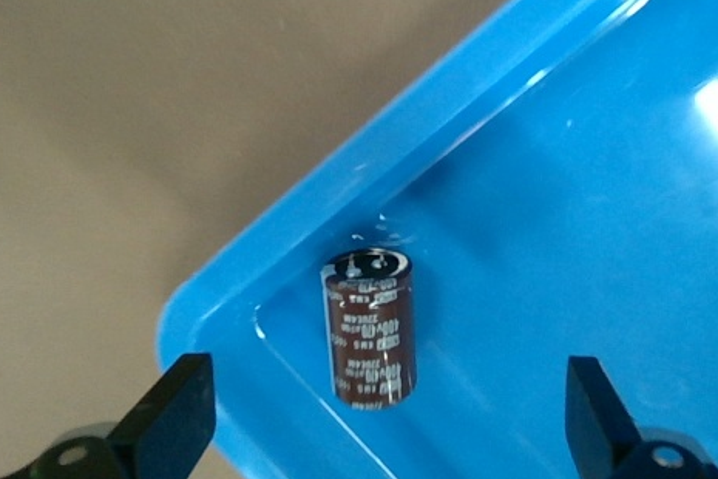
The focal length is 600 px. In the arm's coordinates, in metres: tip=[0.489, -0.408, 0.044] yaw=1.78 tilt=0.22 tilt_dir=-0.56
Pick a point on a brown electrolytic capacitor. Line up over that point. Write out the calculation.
Brown electrolytic capacitor: at (369, 326)
Where the gripper would land: (404, 348)
Error right in the picture ≈ -0.010 m
Error up in the picture ≈ 0.010 m
Picture right, in the arm's axes = (cos(yaw), sin(yaw)) = (cos(1.78), sin(1.78)) = (-0.208, 0.978)
Picture up, in the arm's axes = (-sin(yaw), cos(yaw)) = (-0.978, -0.208)
Move = error right × picture right + error up × picture up = -0.010 × (-0.208, 0.978) + 0.010 × (-0.978, -0.208) = (-0.008, -0.012) m
Goal = tip + move = (0.489, -0.408) + (-0.008, -0.012) = (0.481, -0.420) m
Distance to move = √((-0.008)² + (-0.012)²) = 0.014 m
Already lined up (within 0.02 m)? 0.014 < 0.02, so yes
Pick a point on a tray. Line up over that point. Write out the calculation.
Tray: at (670, 249)
Where the gripper would land: (404, 348)
Error right in the picture ≈ 0.081 m
Error up in the picture ≈ 0.026 m
Picture right, in the arm's axes = (cos(yaw), sin(yaw)) = (cos(1.78), sin(1.78)) = (-0.208, 0.978)
Picture up, in the arm's axes = (-sin(yaw), cos(yaw)) = (-0.978, -0.208)
Move = error right × picture right + error up × picture up = 0.081 × (-0.208, 0.978) + 0.026 × (-0.978, -0.208) = (-0.042, 0.074) m
Goal = tip + move = (0.489, -0.408) + (-0.042, 0.074) = (0.447, -0.334) m
Distance to move = √((-0.042)² + 0.074²) = 0.085 m
Already lined up (within 0.02 m)? 0.085 ≥ 0.02, so no
